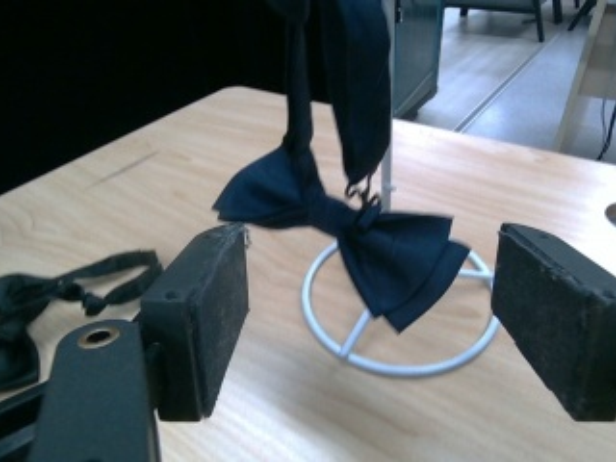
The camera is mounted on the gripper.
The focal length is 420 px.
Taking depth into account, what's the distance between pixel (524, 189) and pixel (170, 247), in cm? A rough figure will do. 32 cm
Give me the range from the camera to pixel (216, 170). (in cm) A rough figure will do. 45 cm
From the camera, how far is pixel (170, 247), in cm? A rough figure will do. 36 cm
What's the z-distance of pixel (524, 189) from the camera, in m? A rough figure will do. 0.37 m
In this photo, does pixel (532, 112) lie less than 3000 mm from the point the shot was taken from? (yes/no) Yes
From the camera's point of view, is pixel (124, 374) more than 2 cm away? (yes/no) Yes
